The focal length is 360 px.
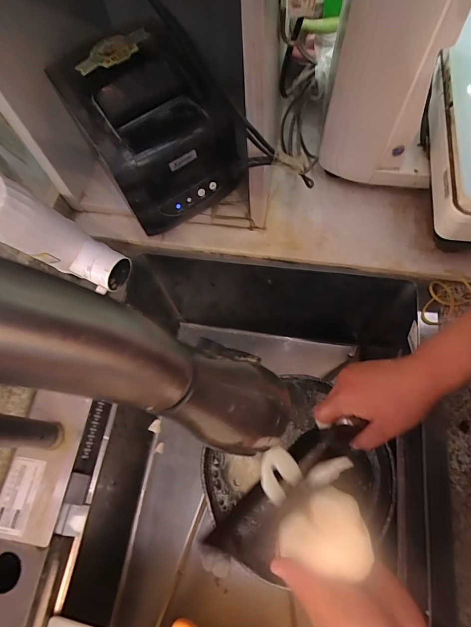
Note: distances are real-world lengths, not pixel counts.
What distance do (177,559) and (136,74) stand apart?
661mm

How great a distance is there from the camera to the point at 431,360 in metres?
0.323

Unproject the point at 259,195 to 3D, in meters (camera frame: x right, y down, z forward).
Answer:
(0.028, -0.138, 0.420)

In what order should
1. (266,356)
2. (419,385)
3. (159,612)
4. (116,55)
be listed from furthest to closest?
(266,356) > (159,612) > (116,55) > (419,385)

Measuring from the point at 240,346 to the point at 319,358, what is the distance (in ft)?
0.485

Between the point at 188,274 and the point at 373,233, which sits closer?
the point at 373,233

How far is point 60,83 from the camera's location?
36.3cm

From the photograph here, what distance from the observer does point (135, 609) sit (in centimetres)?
50.7

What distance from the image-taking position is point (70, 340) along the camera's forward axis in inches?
3.27

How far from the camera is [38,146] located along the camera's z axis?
396 mm

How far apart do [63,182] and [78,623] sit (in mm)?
497

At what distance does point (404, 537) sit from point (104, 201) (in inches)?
21.95

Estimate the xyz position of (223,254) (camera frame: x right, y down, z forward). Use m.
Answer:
(-0.016, -0.078, 0.479)

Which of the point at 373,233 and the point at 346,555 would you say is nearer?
the point at 346,555

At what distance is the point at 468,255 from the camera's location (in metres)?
0.432

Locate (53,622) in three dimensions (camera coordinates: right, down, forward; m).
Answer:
(-0.192, 0.326, 0.379)

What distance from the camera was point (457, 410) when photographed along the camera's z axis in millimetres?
389

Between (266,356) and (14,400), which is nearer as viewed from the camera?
(14,400)

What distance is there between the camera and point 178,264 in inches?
19.88

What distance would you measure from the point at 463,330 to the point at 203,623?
0.543 metres

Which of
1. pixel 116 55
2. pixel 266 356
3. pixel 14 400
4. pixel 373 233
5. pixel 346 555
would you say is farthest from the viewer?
pixel 266 356

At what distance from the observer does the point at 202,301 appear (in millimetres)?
610
